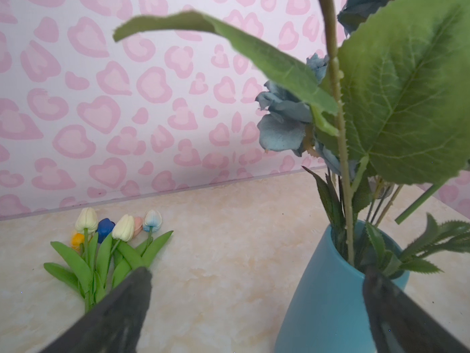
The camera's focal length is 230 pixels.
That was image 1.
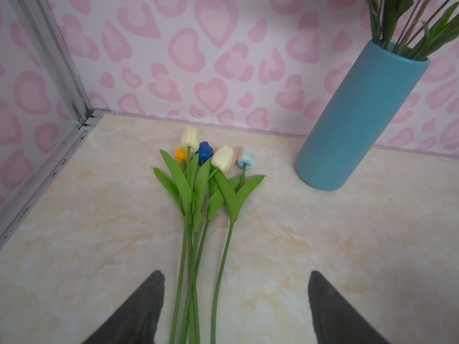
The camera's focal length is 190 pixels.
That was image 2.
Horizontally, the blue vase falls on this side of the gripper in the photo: right
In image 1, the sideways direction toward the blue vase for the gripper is right.
